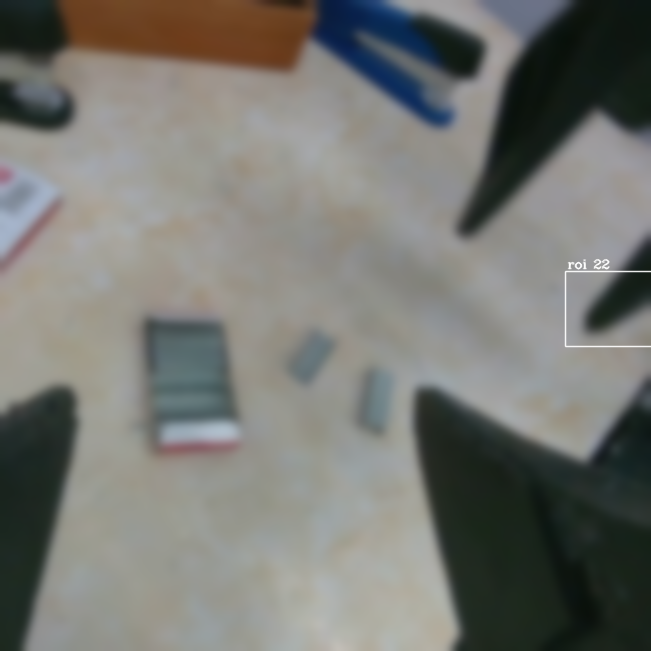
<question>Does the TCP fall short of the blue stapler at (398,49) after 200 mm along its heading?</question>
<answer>Yes</answer>
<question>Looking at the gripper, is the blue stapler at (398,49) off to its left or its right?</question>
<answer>Right</answer>
